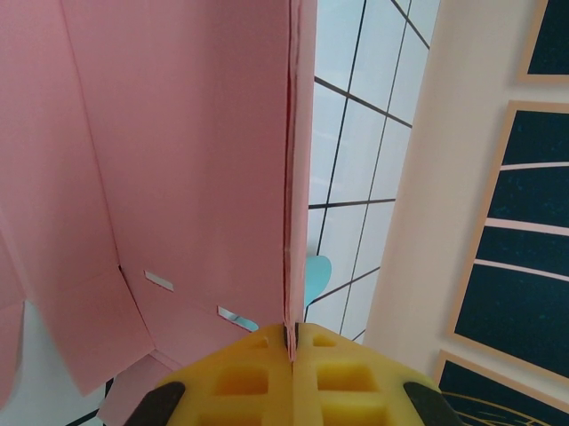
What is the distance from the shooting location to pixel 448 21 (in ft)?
1.51

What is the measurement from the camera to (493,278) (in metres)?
0.46

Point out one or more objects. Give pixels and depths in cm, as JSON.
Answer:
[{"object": "box", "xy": [178, 160], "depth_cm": 12.4}]

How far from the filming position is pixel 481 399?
18.86 inches

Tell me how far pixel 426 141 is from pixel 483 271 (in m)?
0.19

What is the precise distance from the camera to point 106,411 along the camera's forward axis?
18.1 cm

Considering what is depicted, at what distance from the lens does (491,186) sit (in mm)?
454

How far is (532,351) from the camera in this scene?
0.44 metres

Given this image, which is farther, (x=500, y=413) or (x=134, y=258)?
(x=500, y=413)

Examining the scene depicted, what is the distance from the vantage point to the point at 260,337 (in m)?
0.08

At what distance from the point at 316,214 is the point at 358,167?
8.3 centimetres

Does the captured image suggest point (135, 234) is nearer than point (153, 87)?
No

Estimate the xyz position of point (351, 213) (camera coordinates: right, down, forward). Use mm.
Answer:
(72, -4, 376)

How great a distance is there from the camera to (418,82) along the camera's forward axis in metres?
0.45

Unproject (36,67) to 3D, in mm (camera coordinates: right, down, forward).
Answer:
(-94, -57, 132)

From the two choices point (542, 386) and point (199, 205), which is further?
point (542, 386)

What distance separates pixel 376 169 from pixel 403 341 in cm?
28.9

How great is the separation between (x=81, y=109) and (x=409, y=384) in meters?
0.16
